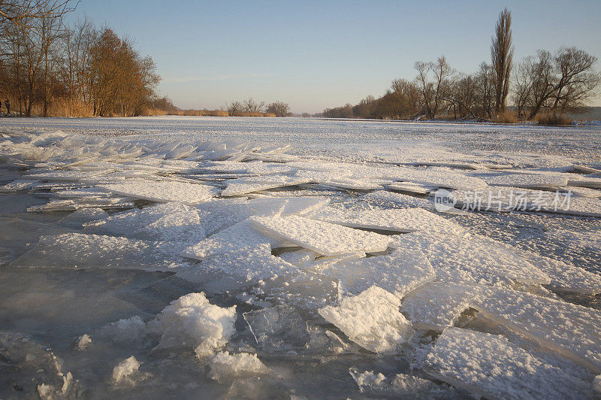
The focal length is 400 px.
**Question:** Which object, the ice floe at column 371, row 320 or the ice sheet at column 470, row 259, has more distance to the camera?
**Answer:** the ice sheet

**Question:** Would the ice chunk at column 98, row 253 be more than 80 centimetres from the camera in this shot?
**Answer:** yes

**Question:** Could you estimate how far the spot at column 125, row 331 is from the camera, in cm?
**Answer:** 141 centimetres

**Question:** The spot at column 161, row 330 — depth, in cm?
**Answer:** 143 centimetres

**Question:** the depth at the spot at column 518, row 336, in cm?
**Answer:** 144 centimetres

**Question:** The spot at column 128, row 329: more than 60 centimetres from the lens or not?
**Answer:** yes

